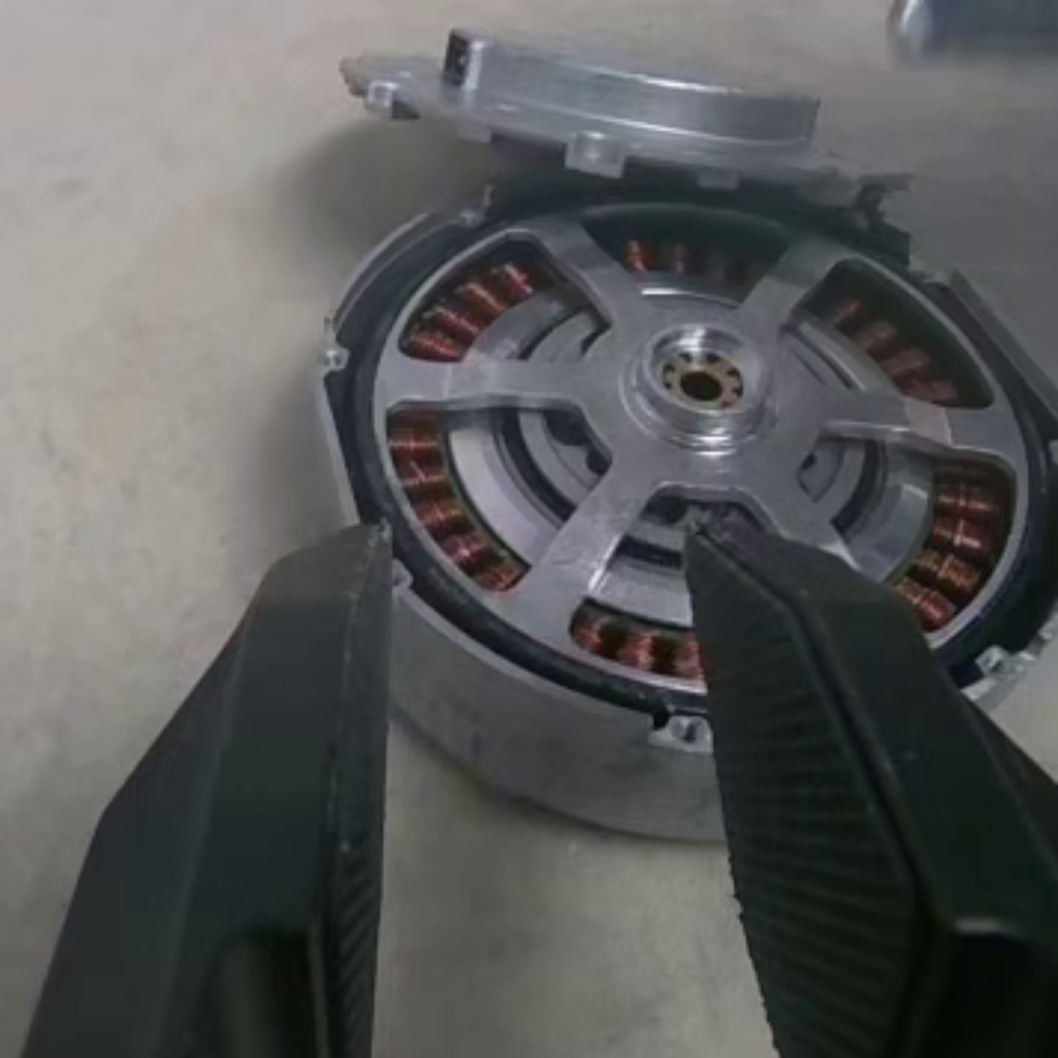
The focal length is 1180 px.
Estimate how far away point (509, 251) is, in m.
0.129
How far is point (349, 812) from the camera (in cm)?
7.1
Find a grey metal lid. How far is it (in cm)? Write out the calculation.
Location: (610, 117)
Edge pixels: (342, 68), (813, 153)
Size in pixels = sqrt((813 - 342)^2 + (153 - 68)^2) = 479 px
Actual size ≈ 5.9 cm
Depth = focal length * actual size / size in pixels = 1180 * 5.9 / 479 = 14.5 cm
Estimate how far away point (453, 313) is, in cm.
12.4
